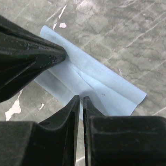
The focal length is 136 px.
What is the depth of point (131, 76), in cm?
14.1
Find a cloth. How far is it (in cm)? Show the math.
Location: (94, 83)
Edges: (65, 104), (95, 59)
Apparent size = sqrt((95 - 65)^2 + (104 - 59)^2) = 54 px
Actual size: about 6.3 cm
Distance from the camera = focal length * actual size / apparent size = 136 * 6.3 / 54 = 15.9 cm
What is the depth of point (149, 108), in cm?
13.8
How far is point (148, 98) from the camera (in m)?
0.14
